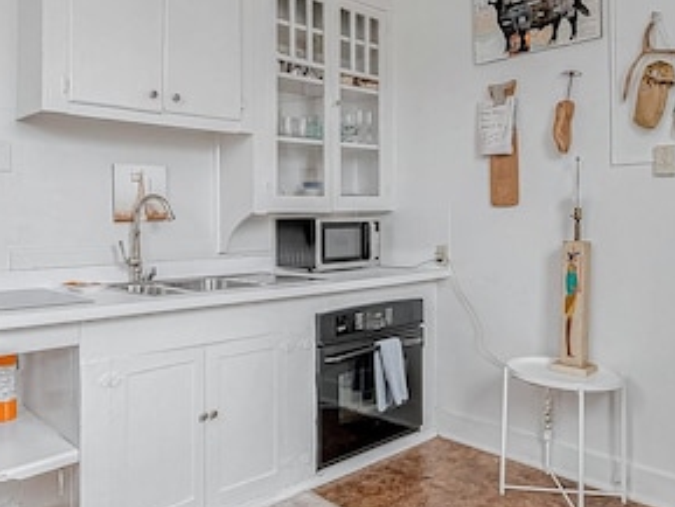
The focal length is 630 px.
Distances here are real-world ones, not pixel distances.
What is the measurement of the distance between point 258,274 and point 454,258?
1011mm

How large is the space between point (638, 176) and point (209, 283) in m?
1.88

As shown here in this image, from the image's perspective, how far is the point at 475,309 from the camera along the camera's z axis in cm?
325

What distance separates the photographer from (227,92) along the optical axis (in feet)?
8.99

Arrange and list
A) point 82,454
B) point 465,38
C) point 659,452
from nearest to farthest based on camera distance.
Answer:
point 82,454, point 659,452, point 465,38

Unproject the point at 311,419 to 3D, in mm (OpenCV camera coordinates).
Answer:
(-119, 687, 2766)

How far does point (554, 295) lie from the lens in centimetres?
296

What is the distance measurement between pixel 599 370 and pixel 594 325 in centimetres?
23

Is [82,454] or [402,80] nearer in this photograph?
[82,454]

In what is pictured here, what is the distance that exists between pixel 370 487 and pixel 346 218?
129 centimetres

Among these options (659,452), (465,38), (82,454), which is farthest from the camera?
(465,38)

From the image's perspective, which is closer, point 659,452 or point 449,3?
point 659,452

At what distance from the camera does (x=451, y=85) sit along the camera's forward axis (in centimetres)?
326

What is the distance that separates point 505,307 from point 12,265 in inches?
86.6

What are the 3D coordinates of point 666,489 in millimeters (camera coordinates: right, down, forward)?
(1284, 909, 2667)

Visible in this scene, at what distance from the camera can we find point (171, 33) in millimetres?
2520

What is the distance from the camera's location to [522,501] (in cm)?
272

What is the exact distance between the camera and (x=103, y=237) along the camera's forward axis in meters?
2.74

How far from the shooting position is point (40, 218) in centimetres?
254

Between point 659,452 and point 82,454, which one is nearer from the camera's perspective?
point 82,454

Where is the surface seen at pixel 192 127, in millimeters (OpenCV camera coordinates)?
(-630, -552, 2664)

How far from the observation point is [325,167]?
3168 millimetres

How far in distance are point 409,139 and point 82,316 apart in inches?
81.7
